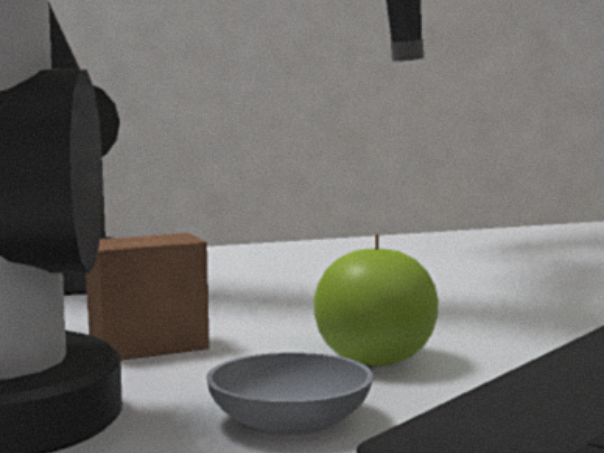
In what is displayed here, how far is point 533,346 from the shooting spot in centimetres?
75.5

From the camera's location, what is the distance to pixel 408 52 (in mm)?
1023

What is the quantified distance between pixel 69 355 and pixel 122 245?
4.95 inches

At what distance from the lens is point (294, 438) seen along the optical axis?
1.917ft

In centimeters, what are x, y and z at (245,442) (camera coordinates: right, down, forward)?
(-3.0, 11.3, 57.8)

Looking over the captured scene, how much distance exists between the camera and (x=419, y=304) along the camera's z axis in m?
0.68

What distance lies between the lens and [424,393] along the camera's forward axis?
2.155ft

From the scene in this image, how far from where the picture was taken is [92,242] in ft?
1.99

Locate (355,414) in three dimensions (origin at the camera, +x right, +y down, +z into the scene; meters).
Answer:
(0.030, 0.105, 0.620)

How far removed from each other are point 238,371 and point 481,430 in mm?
150

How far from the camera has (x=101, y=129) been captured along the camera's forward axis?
2.955ft

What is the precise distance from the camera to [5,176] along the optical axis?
1.777ft
